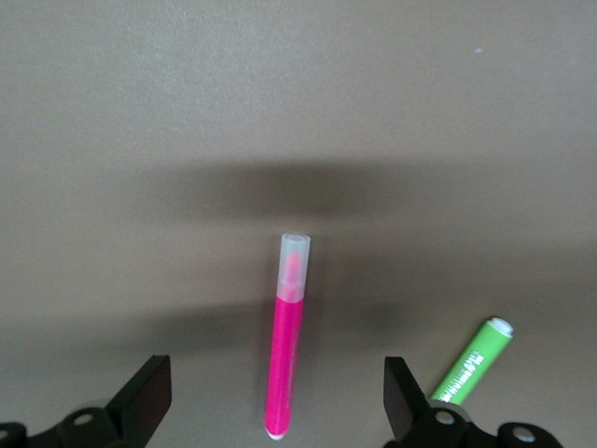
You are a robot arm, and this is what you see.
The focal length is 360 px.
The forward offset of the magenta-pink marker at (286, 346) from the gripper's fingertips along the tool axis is 0.044m.
